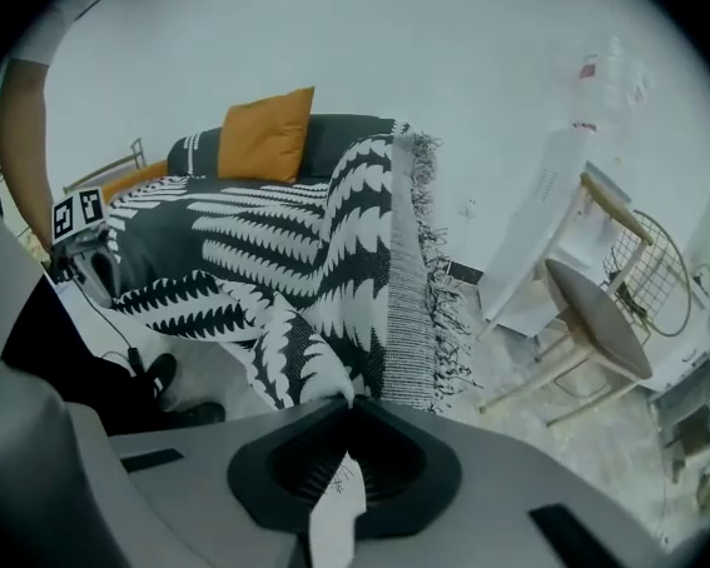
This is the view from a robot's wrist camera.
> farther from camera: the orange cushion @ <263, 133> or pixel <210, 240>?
The orange cushion @ <263, 133>, I'd say.
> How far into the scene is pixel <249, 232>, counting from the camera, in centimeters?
41.8 cm from the camera.
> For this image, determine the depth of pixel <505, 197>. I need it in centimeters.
Depth: 68.6 cm.
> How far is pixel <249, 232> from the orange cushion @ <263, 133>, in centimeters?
Roughly 71.1 cm in a straight line.
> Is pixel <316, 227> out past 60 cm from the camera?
No
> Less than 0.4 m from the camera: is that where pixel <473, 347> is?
No
